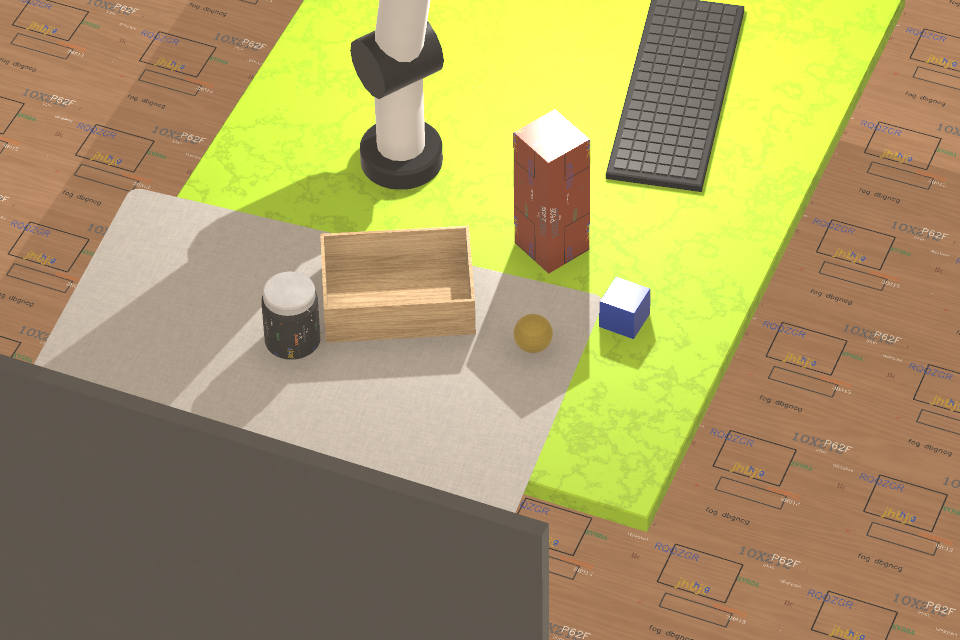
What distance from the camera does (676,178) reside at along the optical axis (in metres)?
4.989

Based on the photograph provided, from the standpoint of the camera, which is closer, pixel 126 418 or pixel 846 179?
pixel 126 418

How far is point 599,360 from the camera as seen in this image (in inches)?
188.65

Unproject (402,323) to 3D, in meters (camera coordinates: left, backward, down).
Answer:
(0.099, -4.801, 0.004)

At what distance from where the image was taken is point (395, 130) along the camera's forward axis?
4.948m

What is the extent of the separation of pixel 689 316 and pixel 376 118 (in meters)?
0.499

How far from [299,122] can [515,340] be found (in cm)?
51.6

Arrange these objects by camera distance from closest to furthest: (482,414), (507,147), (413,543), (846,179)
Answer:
(413,543) < (482,414) < (507,147) < (846,179)

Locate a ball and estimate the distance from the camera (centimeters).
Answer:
(533, 333), 476.5 centimeters

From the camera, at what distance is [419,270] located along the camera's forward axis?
4.898 meters

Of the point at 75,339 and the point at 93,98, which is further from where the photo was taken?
the point at 93,98

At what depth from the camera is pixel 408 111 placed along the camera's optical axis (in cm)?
492.6

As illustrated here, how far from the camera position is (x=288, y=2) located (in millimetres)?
6232

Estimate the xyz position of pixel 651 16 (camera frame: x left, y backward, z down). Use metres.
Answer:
(-0.238, -5.202, -0.421)

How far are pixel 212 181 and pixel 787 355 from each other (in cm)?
108.7

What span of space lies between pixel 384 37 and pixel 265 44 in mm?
1369

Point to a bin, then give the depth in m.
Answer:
(398, 284), 4.882 m

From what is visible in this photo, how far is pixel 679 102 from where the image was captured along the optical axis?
5.082 m

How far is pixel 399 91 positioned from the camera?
4895 mm
